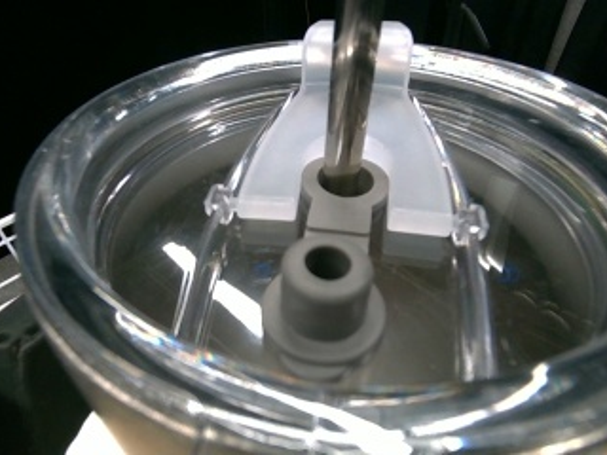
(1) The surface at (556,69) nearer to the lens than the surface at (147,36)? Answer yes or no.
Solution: no
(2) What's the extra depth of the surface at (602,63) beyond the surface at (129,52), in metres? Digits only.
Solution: 0.40
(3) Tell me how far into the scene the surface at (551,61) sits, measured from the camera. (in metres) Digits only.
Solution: 1.72
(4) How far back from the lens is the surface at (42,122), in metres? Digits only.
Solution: 1.16
